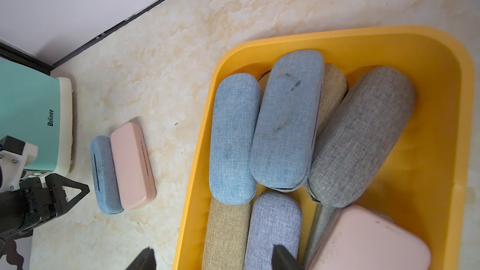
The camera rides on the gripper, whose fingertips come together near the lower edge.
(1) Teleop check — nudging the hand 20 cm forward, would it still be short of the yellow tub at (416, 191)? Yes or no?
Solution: no
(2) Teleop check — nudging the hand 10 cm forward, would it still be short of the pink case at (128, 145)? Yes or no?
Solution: yes
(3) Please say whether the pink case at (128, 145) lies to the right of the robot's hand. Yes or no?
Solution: no
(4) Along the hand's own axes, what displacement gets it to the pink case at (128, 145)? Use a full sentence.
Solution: The hand-frame displacement from the fingertips to the pink case at (128, 145) is 18.1 cm to the left, 7.0 cm down and 29.0 cm forward.
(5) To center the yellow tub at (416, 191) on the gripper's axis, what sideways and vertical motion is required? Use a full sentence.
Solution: The alignment correction needed for the yellow tub at (416, 191) in the tool frame is 20.5 cm to the right and 2.9 cm down.
